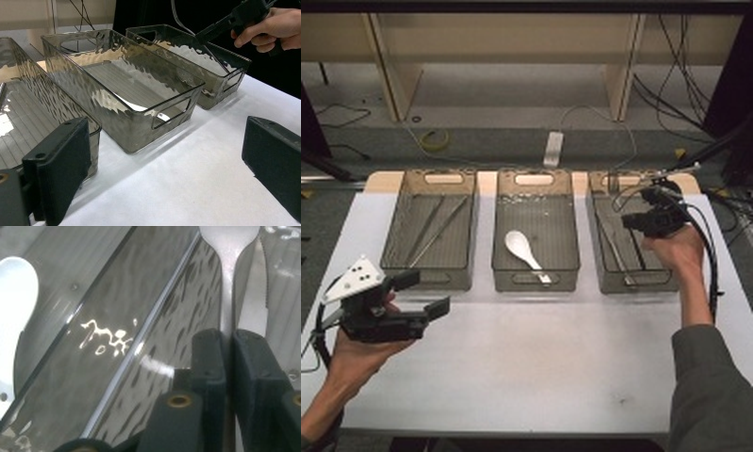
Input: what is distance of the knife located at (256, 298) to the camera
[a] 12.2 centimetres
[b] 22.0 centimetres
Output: b
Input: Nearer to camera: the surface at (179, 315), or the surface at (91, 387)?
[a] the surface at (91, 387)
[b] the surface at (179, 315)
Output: b
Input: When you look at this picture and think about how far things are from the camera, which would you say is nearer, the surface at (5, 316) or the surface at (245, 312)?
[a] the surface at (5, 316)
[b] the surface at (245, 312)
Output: b
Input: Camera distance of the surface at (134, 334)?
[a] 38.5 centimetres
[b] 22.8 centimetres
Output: b
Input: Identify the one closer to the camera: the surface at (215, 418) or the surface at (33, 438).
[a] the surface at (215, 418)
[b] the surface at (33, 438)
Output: a
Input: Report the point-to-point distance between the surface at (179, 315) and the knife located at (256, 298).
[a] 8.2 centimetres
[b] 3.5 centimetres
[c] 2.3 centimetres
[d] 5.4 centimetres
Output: a
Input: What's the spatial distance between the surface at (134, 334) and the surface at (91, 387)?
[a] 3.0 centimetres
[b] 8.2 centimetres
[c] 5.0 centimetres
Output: c
